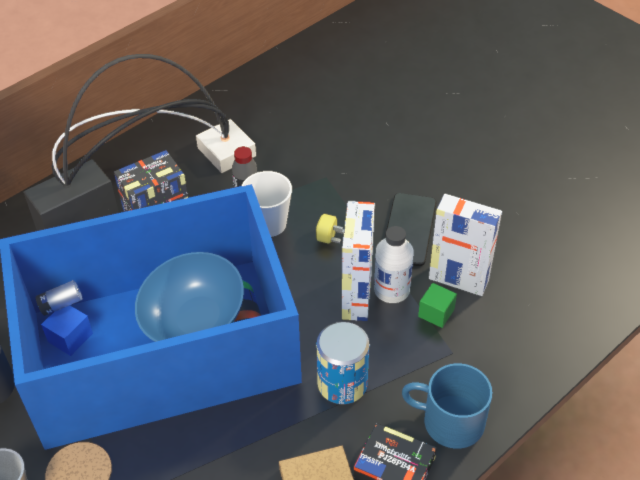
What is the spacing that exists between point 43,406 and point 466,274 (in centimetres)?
66.5

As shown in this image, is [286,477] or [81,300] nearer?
[286,477]

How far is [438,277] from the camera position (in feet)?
5.129

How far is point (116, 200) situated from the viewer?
170.1 centimetres

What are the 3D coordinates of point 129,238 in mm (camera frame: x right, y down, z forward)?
(-289, -2, 1475)

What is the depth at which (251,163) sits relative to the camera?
1.628 metres

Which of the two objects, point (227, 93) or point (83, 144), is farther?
point (227, 93)

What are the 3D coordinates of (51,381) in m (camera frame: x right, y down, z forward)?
(-0.351, 0.185, 1.269)

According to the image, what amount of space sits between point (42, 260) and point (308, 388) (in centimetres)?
44.2

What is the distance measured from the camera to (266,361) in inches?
54.34

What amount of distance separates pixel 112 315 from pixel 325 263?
0.352 metres

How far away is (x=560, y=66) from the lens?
1.926m

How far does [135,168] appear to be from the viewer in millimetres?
1531

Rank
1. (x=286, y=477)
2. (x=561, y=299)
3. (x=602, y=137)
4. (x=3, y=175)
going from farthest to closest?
(x=602, y=137), (x=3, y=175), (x=561, y=299), (x=286, y=477)

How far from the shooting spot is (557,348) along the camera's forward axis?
4.870 feet

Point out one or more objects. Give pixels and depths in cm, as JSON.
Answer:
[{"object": "cube", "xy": [437, 305], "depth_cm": 148.7}, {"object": "can", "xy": [342, 362], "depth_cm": 134.1}]

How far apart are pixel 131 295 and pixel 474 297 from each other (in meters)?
0.549

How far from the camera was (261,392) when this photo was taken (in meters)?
1.436
